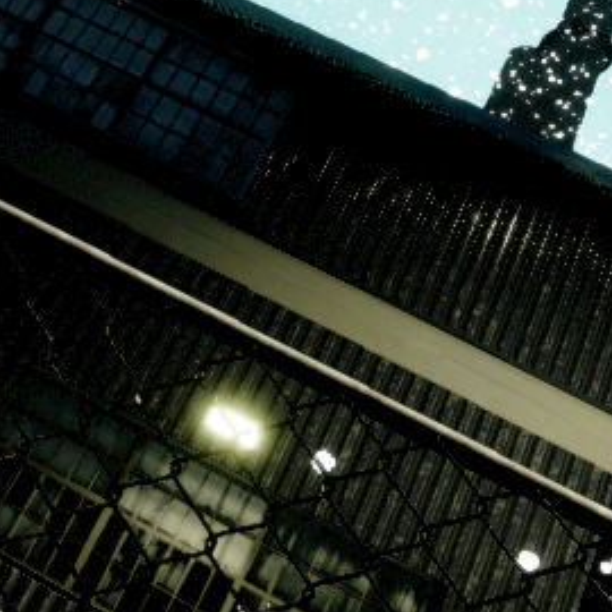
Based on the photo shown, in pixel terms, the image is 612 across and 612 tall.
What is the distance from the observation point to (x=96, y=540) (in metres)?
5.77

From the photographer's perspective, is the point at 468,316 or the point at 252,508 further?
the point at 468,316

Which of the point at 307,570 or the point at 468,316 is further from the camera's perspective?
the point at 468,316

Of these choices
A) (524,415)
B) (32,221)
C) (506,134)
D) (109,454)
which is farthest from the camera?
(506,134)

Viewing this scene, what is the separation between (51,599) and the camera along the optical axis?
17.8ft

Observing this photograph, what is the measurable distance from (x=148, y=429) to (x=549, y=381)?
355 centimetres

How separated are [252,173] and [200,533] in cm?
333

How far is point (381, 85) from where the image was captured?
746 cm

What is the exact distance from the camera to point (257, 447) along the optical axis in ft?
20.3

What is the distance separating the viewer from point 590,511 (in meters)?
1.12

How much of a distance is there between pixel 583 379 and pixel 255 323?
9.74 feet

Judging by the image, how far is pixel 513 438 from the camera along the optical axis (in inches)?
266

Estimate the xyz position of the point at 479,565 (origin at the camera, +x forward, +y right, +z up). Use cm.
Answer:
(637, 133, -211)

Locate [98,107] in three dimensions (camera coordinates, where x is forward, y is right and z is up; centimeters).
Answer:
(689, -207, 197)

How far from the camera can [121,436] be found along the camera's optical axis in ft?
19.9

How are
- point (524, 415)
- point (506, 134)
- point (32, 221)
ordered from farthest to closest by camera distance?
point (506, 134) → point (524, 415) → point (32, 221)

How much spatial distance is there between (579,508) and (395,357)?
5617 mm

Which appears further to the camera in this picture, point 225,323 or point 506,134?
point 506,134

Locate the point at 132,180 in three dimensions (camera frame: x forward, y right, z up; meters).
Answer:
(6.60, -1.65, 1.19)

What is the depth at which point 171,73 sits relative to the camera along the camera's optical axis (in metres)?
7.19

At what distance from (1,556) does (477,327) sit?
15.0ft

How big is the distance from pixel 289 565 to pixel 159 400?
5.64ft

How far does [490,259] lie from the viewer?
7238 millimetres
